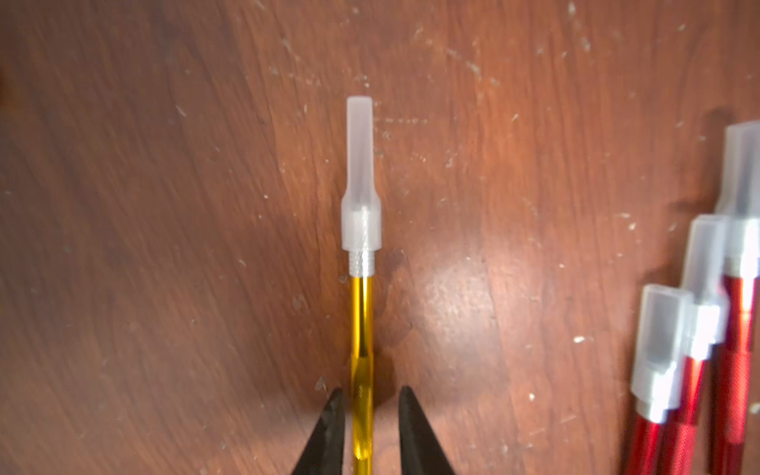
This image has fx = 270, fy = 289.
Operator: Along the gripper's forward direction, how far do the fingertips have left to the whitish protective cap seen at (666, 302) in millimetres? Leave out the unit.
Robot: 13
Operator: Where's the whitish protective cap seen at (666, 302) relative to the claw, left or right?
Robot: right
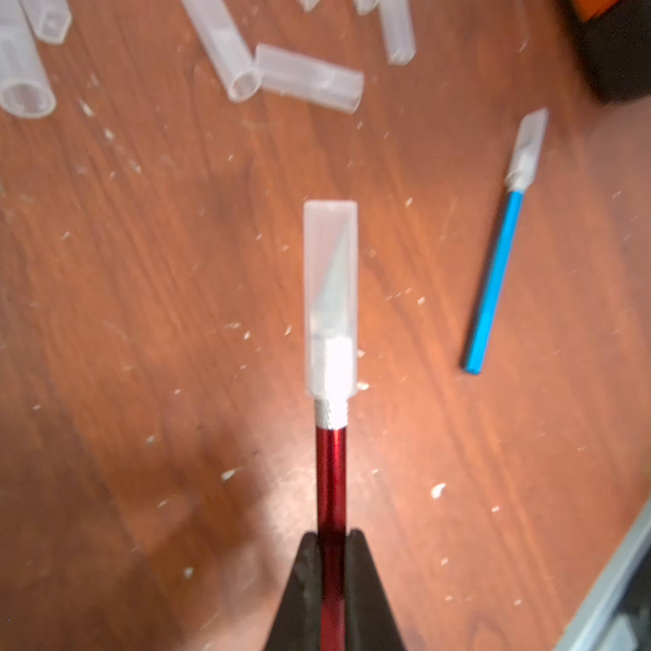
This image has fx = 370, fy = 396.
Operator: Along the gripper's forward direction, how far do the fingertips have left to the translucent protective cap seen at (16, 71) in millimetres? Leave out the unit.
Robot: 59
Operator: Where's the translucent protective cap seen at (16, 71) relative to the claw, left or right?
Robot: left
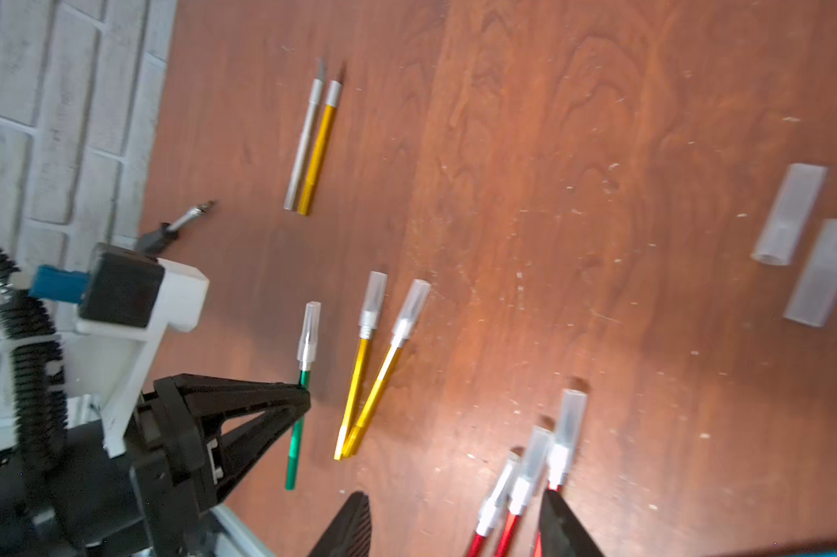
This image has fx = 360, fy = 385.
Operator: Along the gripper's forward direction, how far do the fingertips have left to the protective cap seen at (540, 443) in millimetres? Leave out the unit.
Robot: 87
Operator: Where's the protective cap seen at (540, 443) relative to the claw, left or right?
Robot: right
